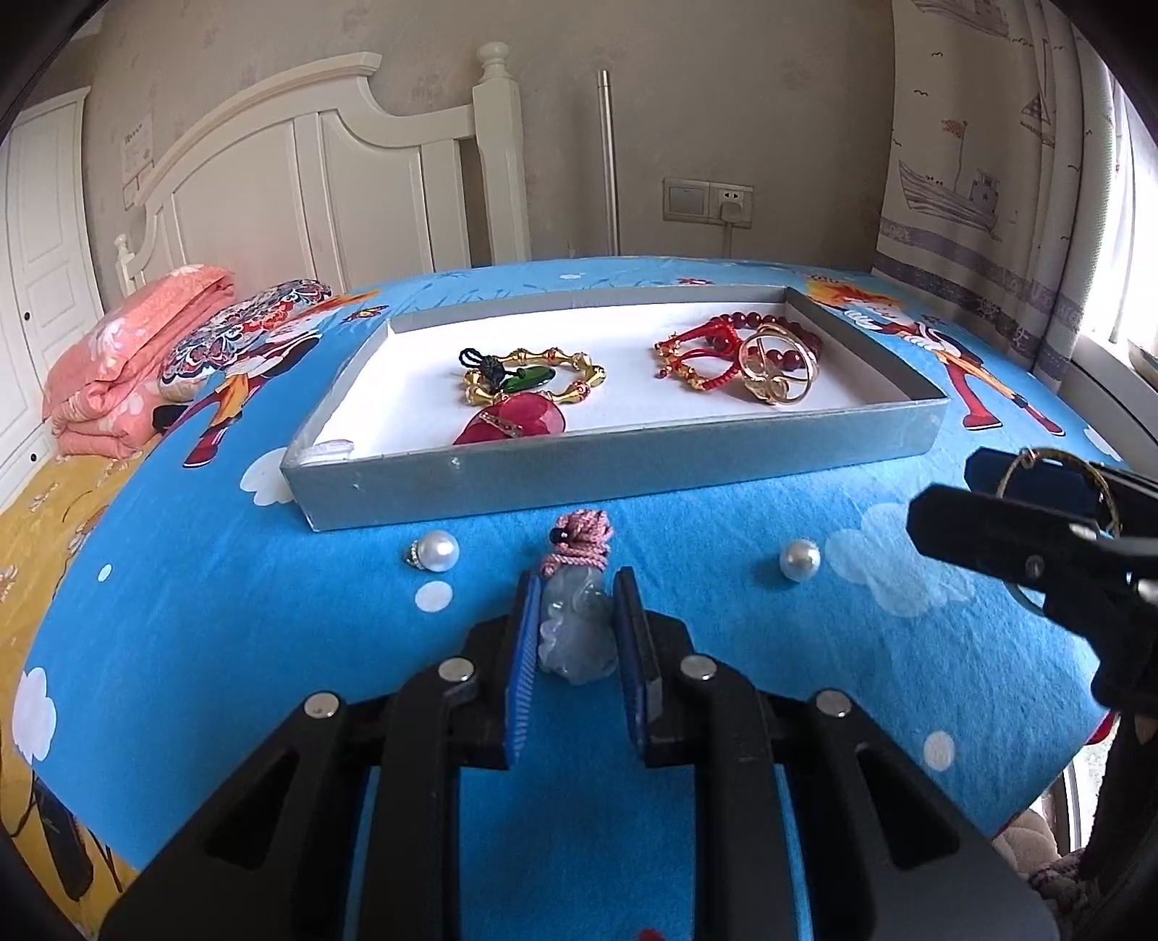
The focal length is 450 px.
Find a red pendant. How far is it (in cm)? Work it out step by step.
Position in the image: (520, 416)
Opposite edges: (470, 421), (559, 410)
Apparent span = √((559 - 470)² + (421 - 410)²) = 90 px
Real span ≈ 3.5 cm
Distance from the camera = focal length × real span / apparent span = 450 × 3.5 / 90 = 17.5 cm
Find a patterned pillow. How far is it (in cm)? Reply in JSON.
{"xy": [235, 328], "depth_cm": 51.8}
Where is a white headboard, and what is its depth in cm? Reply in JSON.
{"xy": [295, 178], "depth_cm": 68.5}
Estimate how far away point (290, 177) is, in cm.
68.3
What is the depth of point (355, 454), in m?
0.187
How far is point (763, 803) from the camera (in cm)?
4.6
